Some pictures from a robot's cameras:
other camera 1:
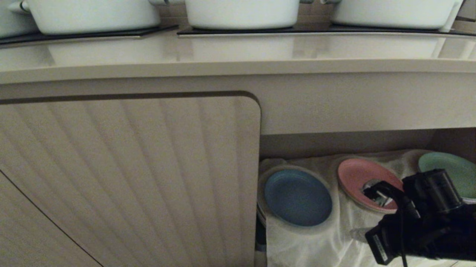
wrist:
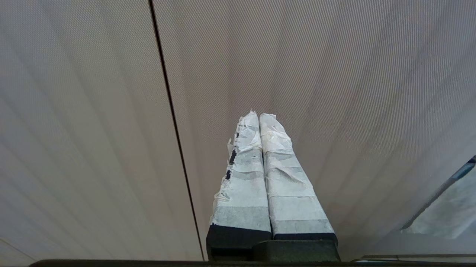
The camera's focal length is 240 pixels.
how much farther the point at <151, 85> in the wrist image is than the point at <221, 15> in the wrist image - 63 millimetres
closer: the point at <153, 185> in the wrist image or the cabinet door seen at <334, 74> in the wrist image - the cabinet door seen at <334, 74> in the wrist image
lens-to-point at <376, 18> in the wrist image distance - 273 millimetres
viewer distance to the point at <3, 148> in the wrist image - 426 millimetres
